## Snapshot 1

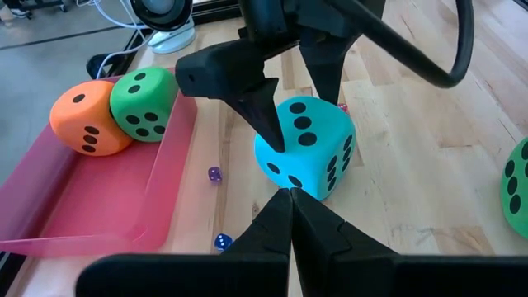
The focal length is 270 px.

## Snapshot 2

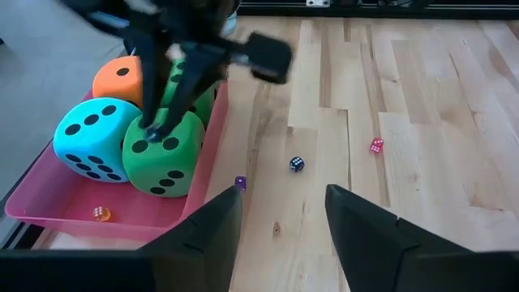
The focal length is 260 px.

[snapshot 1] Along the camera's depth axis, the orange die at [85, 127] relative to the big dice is farther.
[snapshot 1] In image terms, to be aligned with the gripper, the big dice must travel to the left.
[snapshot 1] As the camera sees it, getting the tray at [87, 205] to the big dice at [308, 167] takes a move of 27 centimeters right, 6 centimeters up and 11 centimeters back.
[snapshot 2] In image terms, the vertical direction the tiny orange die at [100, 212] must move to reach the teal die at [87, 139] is up.
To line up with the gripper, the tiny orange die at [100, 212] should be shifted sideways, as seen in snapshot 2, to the right.
